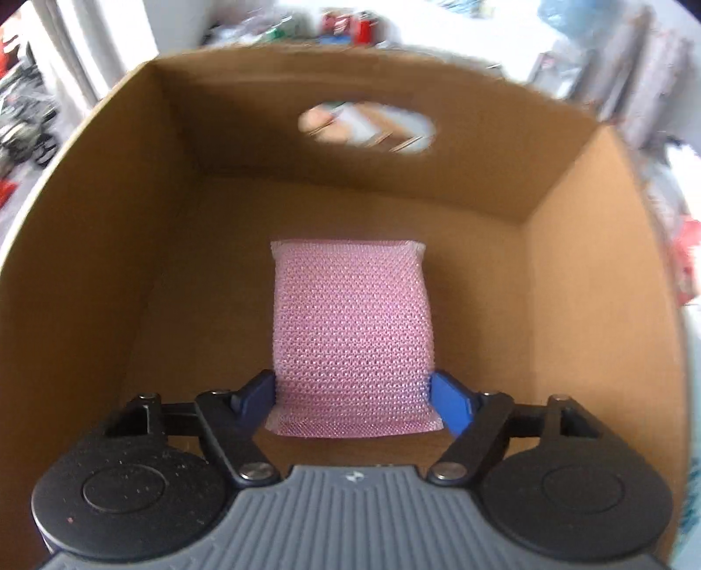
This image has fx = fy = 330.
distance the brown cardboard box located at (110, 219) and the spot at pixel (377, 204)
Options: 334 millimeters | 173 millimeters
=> 173 millimeters
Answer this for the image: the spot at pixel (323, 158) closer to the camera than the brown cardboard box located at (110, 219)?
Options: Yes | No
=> No
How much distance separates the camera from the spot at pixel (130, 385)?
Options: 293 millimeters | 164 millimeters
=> 164 millimeters
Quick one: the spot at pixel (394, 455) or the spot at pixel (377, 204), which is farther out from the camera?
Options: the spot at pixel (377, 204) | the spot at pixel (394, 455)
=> the spot at pixel (377, 204)
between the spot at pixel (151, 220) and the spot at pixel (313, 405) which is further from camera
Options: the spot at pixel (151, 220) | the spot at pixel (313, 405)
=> the spot at pixel (151, 220)
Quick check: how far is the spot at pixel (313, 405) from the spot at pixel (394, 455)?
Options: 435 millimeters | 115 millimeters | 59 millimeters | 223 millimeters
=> 59 millimeters
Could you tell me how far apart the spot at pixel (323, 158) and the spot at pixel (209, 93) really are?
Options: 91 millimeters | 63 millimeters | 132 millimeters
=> 91 millimeters
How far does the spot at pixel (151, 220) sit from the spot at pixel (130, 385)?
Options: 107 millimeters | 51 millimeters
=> 107 millimeters
